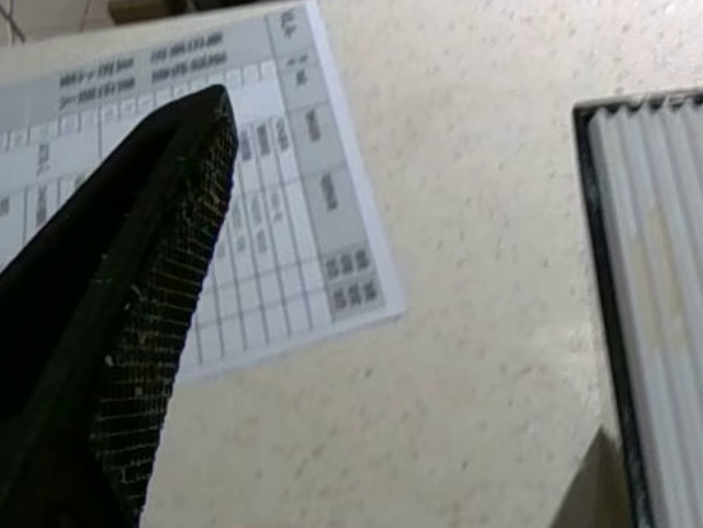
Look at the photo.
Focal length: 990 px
farther from camera (the surface at column 531, row 282 vs the surface at column 294, row 136): The surface at column 294, row 136.
lens-to-surface at column 510, row 377 distance: 14.1 inches.
the surface at column 393, row 191 z distance from camera: 16.7 inches.
the surface at column 242, row 516 depth from viewpoint: 13.7 inches.
the surface at column 510, row 377 distance from the surface at column 294, row 136: 6.5 inches.
depth reading for the surface at column 431, row 230: 16.0 inches.
camera range to the surface at column 492, row 155: 16.7 inches.
